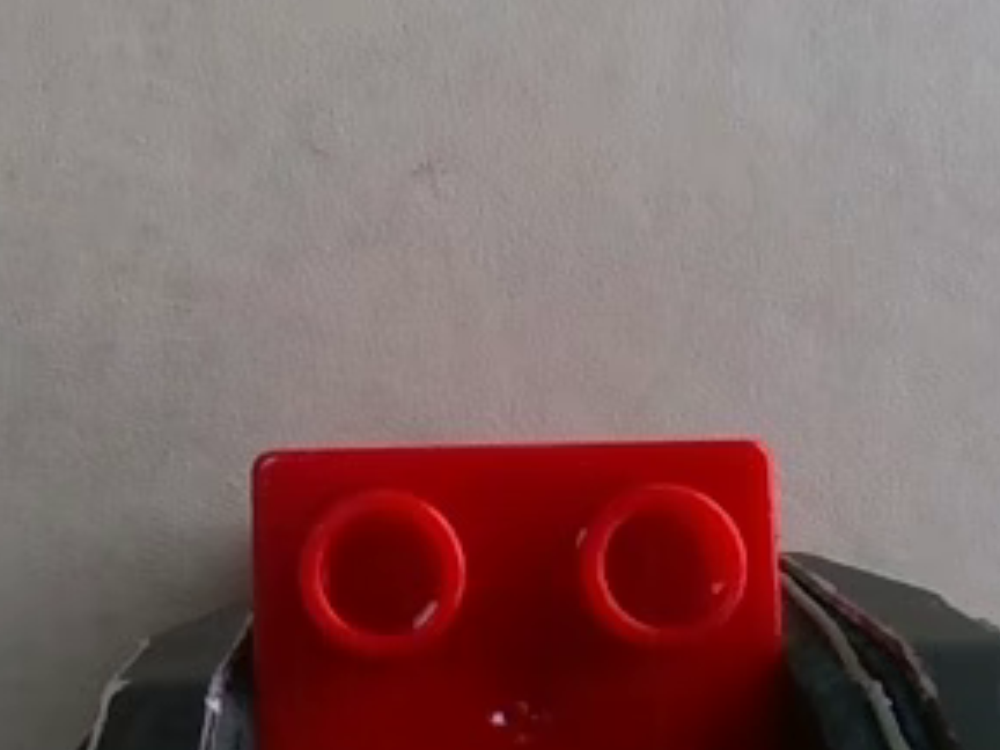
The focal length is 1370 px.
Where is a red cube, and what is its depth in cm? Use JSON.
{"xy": [512, 703], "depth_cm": 7.9}
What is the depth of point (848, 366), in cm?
11.8
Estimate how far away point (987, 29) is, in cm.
12.5
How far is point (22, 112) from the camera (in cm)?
11.5
